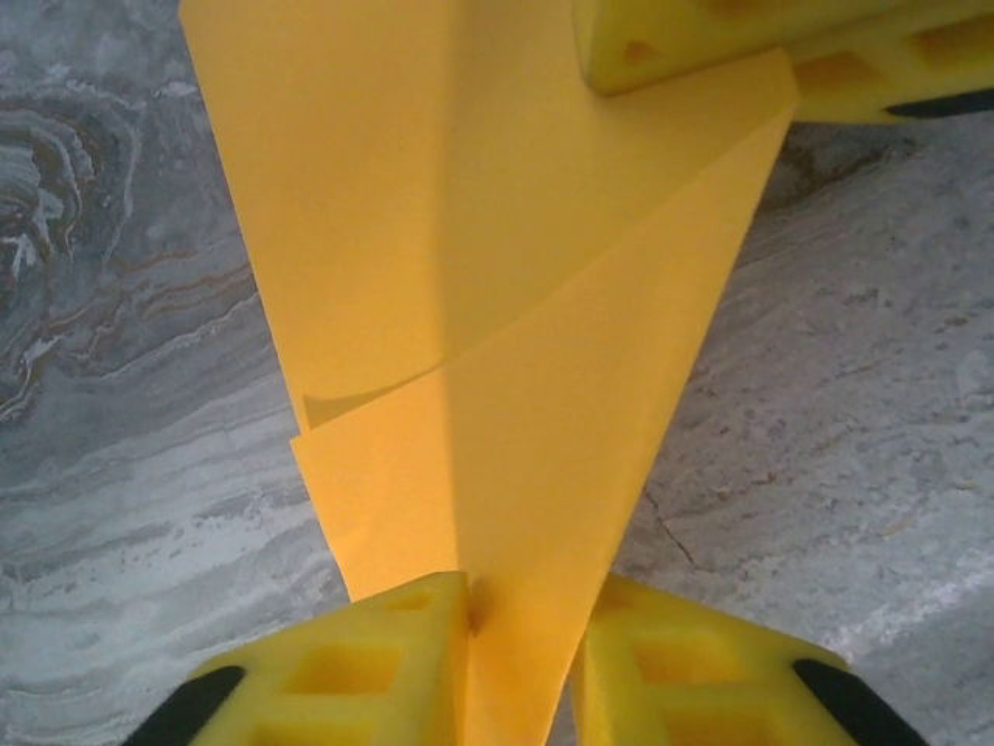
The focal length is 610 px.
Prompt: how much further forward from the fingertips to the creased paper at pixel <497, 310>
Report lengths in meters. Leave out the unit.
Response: 0.033

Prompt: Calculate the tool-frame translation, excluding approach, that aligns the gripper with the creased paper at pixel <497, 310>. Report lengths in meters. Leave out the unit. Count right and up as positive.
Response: -0.003, 0.035

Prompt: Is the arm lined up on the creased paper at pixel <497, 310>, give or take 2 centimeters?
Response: no

